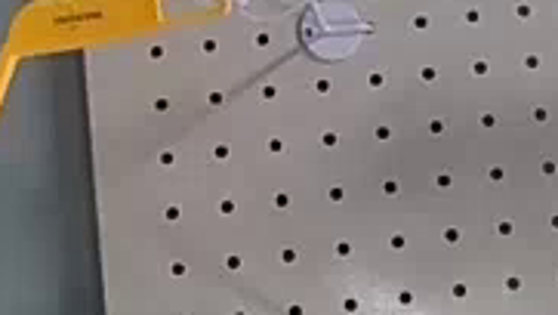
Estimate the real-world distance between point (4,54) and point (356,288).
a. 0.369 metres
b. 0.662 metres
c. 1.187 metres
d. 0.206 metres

d

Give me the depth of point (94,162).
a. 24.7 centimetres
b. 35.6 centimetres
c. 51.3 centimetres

b

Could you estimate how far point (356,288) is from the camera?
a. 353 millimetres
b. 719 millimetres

a

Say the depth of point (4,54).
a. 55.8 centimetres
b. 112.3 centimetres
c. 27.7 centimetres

c

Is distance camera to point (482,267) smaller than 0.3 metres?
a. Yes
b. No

b

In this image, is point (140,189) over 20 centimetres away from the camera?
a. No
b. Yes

b

